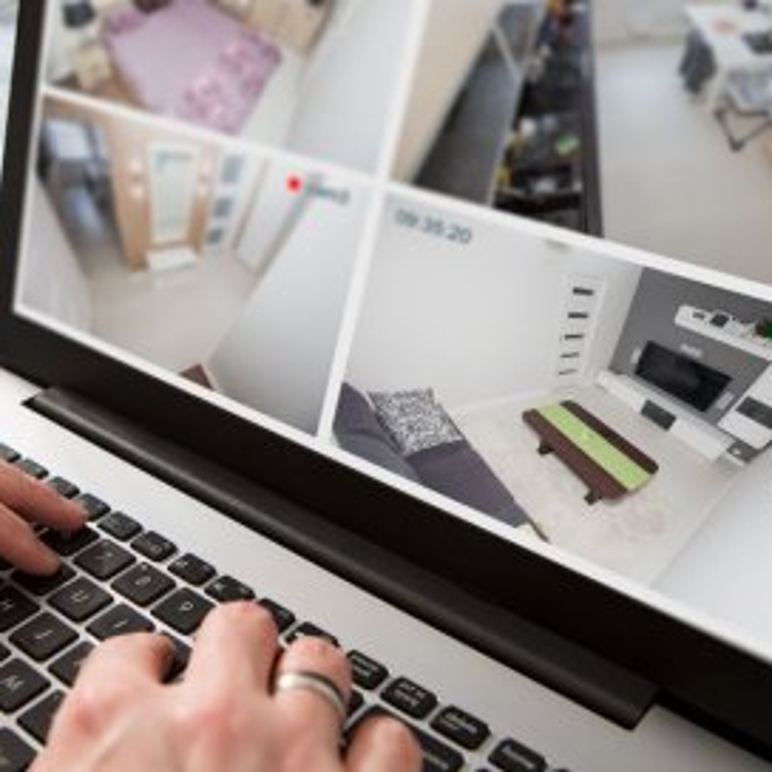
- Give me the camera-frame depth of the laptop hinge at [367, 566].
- I'd estimate 50.6 cm.
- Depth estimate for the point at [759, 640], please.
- It's about 42.6 cm away.
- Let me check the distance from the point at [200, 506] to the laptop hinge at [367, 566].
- The distance is about 8.3 cm.
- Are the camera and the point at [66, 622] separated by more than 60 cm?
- No
